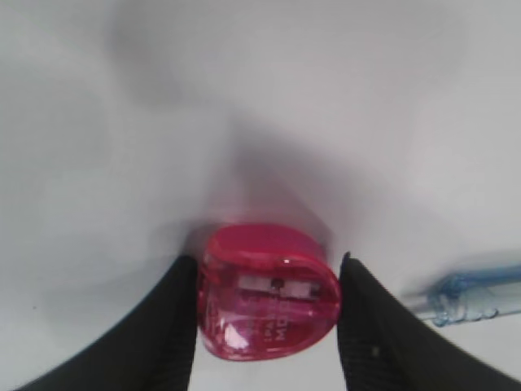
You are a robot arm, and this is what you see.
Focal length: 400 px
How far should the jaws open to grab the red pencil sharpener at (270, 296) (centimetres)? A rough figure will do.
4 cm
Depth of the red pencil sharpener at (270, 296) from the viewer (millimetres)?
104 mm
